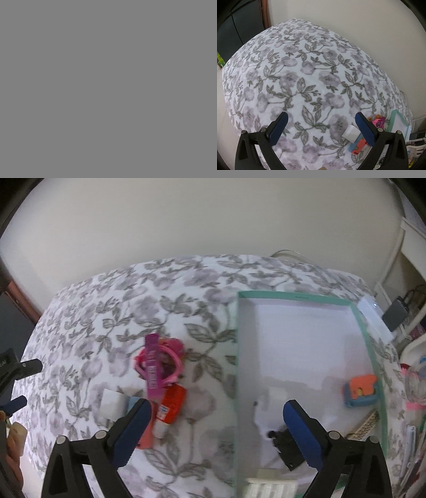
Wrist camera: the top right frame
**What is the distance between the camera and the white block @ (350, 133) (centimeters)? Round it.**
19 centimeters

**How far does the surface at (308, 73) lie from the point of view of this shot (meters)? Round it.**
0.26 meters

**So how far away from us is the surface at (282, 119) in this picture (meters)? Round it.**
0.09 meters

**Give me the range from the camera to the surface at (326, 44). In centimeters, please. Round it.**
33 centimeters

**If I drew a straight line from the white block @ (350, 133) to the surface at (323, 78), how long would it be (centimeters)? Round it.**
19 centimeters

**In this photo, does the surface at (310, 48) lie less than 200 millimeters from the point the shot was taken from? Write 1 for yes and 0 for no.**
0

